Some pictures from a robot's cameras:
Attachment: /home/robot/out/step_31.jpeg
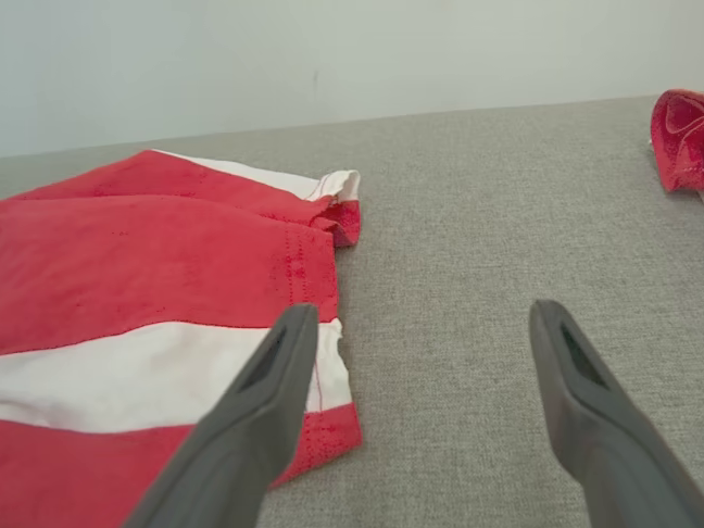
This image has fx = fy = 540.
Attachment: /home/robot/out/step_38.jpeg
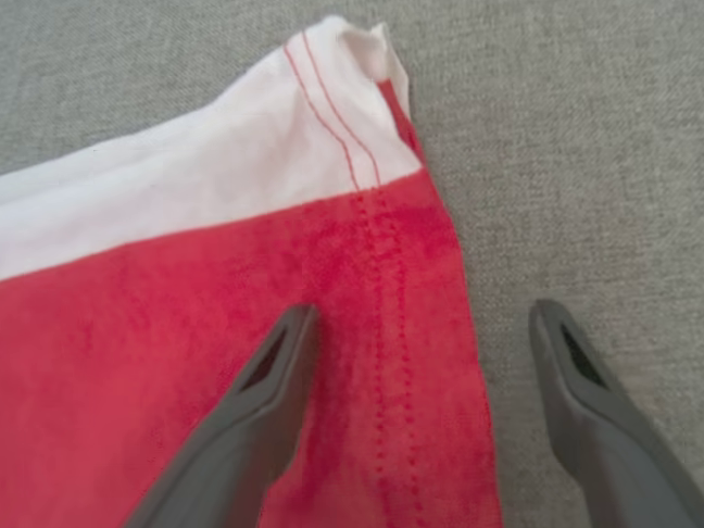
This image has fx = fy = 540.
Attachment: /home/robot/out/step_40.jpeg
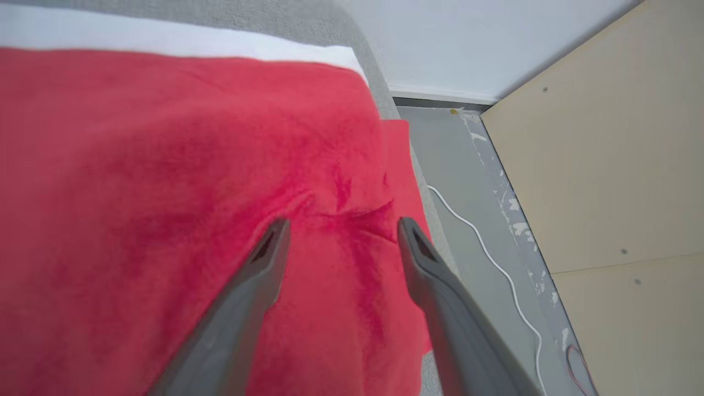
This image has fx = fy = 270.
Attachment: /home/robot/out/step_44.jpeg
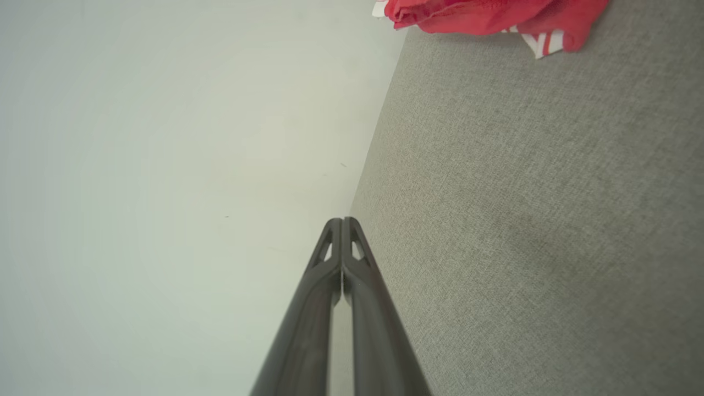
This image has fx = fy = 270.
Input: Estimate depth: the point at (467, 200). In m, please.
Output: 0.199 m
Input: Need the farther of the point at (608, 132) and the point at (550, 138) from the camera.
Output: The point at (550, 138)
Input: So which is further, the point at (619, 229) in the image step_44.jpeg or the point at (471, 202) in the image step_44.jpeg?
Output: The point at (471, 202) in the image step_44.jpeg
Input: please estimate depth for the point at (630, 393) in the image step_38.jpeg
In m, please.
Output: 0.082 m
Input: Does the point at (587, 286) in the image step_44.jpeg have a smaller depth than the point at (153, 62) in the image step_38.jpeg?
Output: Yep
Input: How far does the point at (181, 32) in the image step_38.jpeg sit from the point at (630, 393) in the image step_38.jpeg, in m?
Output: 0.141 m
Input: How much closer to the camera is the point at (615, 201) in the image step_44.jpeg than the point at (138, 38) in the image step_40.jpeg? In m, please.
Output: 0.034 m
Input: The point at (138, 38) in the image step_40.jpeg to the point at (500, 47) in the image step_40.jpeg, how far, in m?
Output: 0.735 m
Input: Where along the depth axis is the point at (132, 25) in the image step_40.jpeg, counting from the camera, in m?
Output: 0.154 m
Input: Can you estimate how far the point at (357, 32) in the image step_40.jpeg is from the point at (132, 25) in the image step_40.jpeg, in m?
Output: 0.196 m
